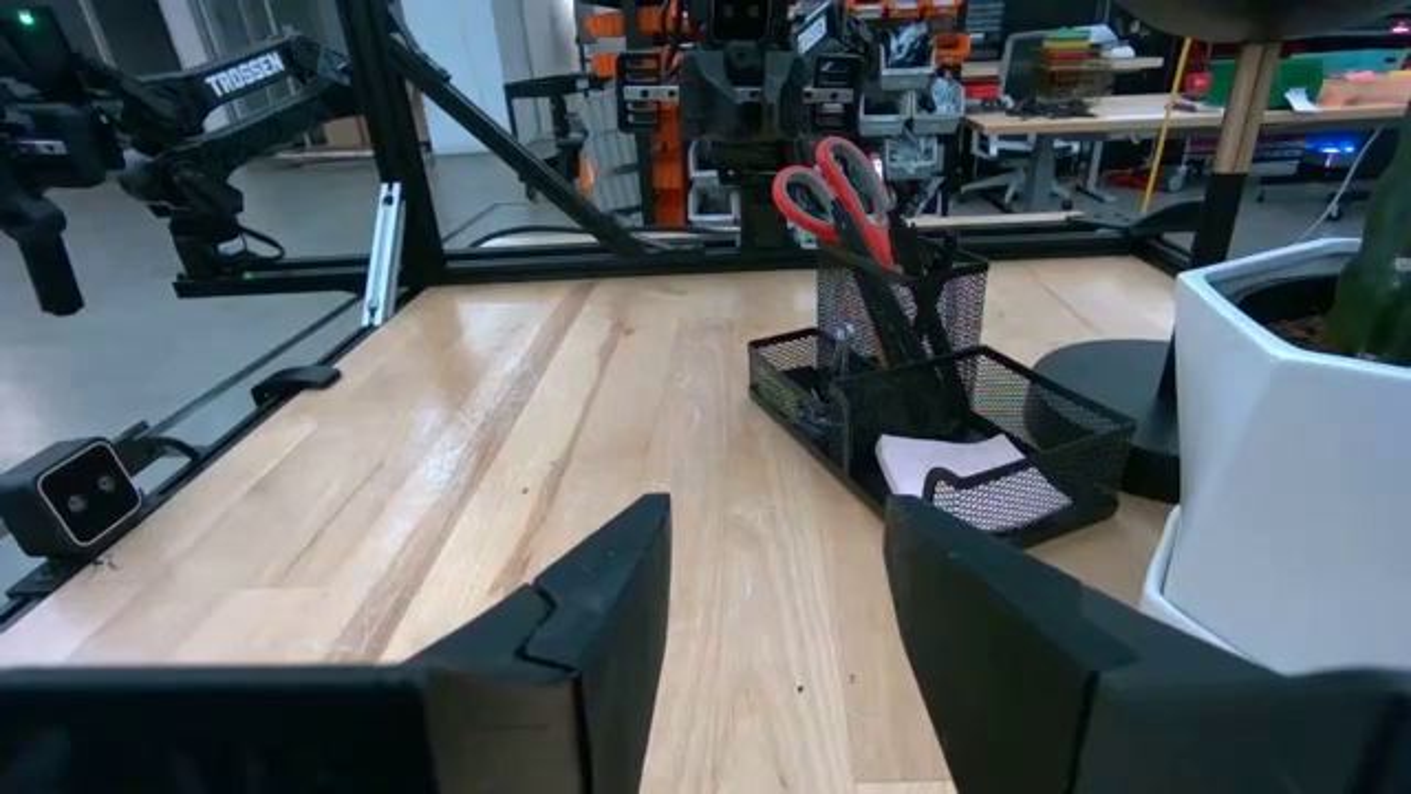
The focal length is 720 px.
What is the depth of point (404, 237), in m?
0.716
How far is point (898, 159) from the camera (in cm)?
212.6
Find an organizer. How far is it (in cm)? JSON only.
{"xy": [962, 398], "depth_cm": 41.0}
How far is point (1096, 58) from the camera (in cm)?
240.6
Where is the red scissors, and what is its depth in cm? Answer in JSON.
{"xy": [841, 188], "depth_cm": 44.0}
